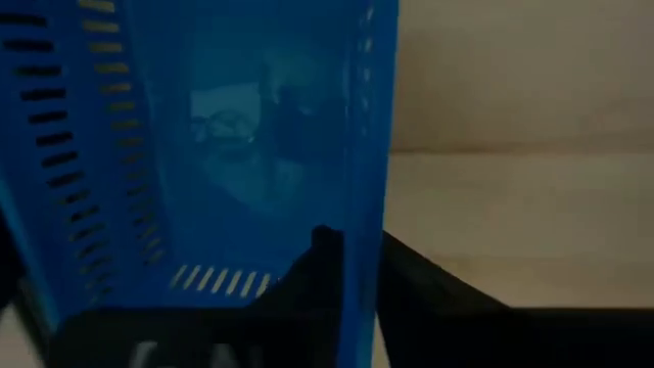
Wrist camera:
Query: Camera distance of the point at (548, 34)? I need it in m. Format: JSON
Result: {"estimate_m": 0.112}
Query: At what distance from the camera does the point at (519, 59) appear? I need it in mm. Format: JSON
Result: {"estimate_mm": 117}
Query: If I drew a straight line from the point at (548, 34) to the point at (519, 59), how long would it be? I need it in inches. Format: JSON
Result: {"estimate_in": 0.4}
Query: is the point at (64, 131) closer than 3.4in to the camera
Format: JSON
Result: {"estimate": false}
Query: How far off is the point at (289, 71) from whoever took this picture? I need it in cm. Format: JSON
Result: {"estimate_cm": 14.0}
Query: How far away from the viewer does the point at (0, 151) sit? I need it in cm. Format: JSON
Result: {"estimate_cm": 10.9}
